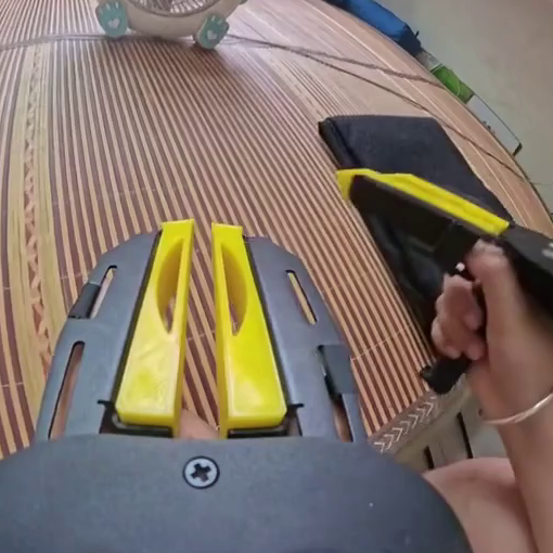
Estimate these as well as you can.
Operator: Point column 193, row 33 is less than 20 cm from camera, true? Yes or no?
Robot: No
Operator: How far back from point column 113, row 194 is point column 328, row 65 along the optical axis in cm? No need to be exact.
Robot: 40
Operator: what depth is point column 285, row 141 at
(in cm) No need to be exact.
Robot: 43
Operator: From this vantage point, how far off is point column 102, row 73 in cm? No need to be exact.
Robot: 35
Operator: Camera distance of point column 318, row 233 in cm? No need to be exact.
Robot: 37
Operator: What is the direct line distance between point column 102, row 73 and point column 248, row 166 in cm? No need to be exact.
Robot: 29
